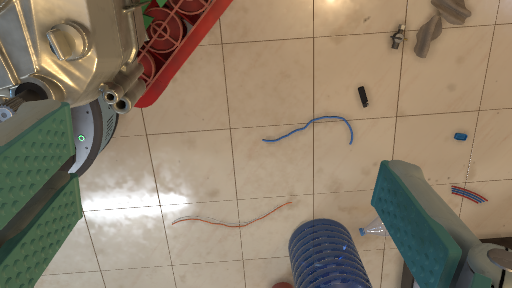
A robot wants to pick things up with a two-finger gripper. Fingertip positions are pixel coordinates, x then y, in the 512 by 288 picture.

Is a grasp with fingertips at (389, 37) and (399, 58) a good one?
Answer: No

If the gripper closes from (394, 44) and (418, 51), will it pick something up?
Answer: No

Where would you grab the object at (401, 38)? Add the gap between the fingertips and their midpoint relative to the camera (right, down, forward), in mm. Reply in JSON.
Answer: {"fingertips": [[386, 40], [407, 33]], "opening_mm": 70, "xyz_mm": [461, -352, 1281]}

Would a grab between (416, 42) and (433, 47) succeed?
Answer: Yes

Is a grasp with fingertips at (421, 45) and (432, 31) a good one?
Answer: No

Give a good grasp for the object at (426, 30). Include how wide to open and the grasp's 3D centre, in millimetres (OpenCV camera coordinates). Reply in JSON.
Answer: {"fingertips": [[411, 34], [435, 38]], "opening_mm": 86, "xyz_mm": [551, -353, 1285]}

